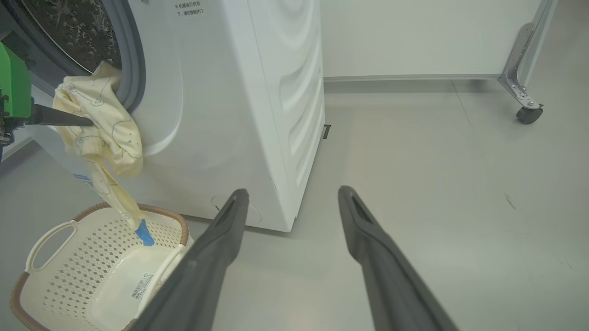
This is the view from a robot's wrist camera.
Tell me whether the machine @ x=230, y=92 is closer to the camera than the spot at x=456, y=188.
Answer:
Yes.
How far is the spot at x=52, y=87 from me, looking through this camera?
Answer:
37.6 cm.
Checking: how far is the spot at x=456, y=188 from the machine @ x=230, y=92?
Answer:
55.1 cm.
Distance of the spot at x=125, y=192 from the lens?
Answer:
40.6 cm.
